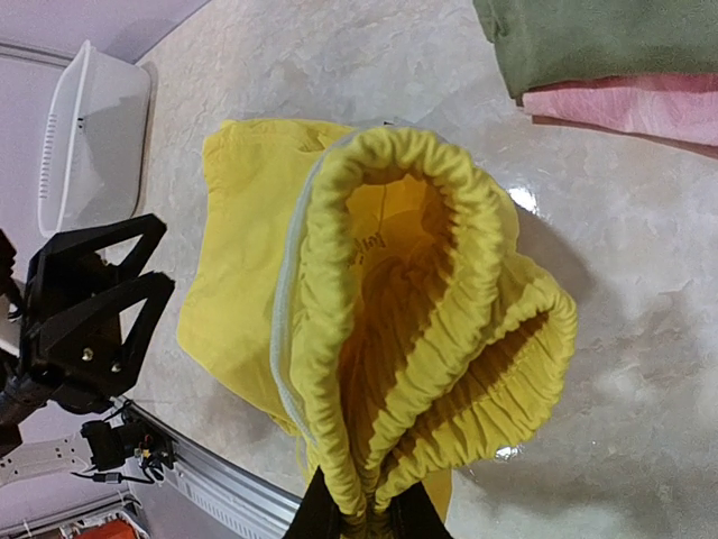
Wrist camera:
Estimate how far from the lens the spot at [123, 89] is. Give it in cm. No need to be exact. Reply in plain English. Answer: Close to 52 cm.
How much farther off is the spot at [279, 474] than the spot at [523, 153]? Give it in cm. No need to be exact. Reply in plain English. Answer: Approximately 15 cm.
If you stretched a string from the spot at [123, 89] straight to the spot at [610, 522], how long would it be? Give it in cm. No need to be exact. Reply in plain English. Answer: Straight line: 85 cm.
